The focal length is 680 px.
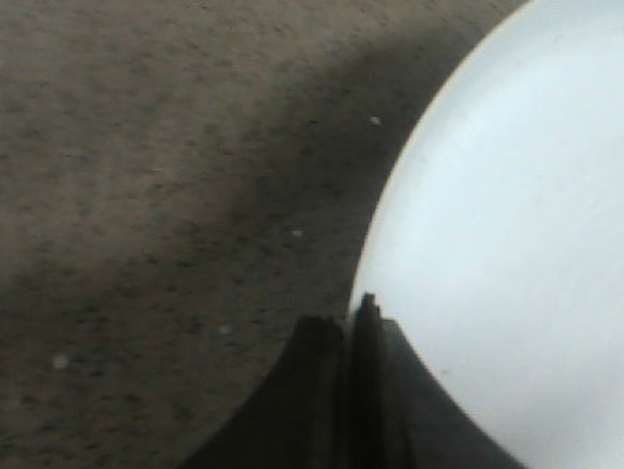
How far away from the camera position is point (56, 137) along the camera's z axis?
8.35 inches

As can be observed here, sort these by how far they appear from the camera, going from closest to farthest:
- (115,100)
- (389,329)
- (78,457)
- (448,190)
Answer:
(389,329) → (448,190) → (78,457) → (115,100)

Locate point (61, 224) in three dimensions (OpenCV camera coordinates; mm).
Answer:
(-74, -3, 207)

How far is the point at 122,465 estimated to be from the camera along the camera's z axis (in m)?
0.199

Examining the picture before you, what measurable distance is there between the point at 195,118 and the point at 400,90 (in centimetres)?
7.7

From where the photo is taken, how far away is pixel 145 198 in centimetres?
21.6

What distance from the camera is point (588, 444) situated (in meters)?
0.168

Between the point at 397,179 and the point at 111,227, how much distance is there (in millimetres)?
104

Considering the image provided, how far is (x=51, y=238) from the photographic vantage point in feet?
0.676

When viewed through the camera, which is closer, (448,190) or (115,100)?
(448,190)

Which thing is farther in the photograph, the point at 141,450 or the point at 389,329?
the point at 141,450

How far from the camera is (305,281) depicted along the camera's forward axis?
225mm

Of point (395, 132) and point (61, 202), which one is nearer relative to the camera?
point (61, 202)

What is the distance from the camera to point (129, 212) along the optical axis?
8.41 inches

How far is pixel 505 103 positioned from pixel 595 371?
71 millimetres

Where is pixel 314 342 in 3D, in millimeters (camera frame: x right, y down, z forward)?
(0, 17, 110)

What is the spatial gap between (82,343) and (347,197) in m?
0.096

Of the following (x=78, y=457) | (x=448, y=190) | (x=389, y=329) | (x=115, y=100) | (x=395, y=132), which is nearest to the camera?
(x=389, y=329)

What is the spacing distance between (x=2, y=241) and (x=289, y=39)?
115 millimetres

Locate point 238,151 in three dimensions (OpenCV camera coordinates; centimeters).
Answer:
(-2.4, -2.8, 22.7)

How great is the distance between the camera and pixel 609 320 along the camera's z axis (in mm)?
167

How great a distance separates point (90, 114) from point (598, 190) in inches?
5.96

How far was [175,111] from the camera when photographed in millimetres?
224
